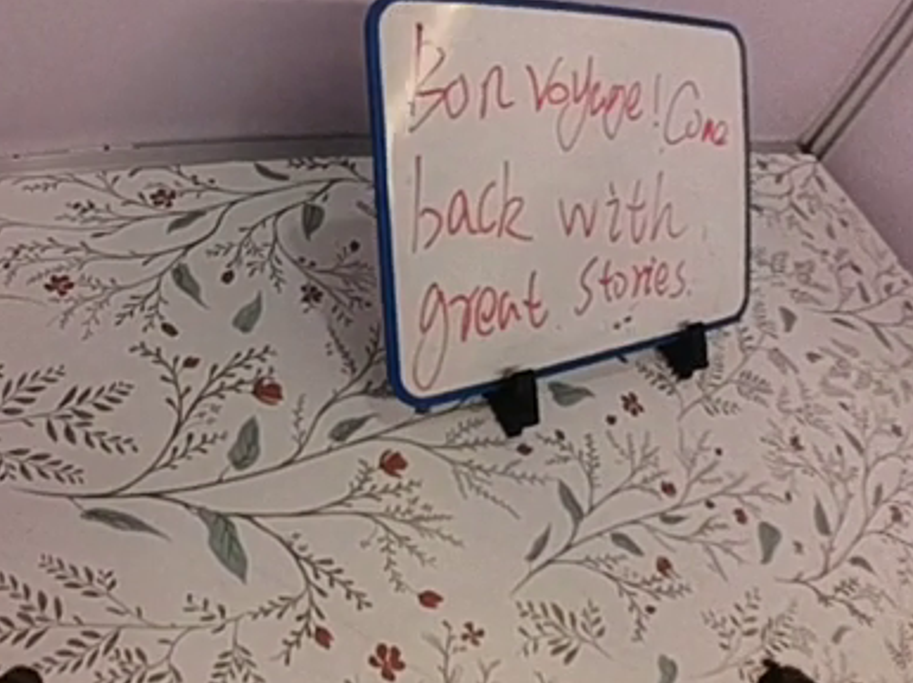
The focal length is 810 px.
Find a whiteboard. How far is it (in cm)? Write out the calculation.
Position in the image: (560, 145)
Edge pixels: (552, 3), (575, 363)
Span in pixels = √((575 − 552)² + (363 − 3)²) = 361 px
Physical span ≈ 20.6 cm
Depth = focal length × physical span ÷ span in pixels = 810 × 20.6 ÷ 361 = 46.2 cm
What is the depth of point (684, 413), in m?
0.503
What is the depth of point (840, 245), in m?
0.727
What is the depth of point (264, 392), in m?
0.412
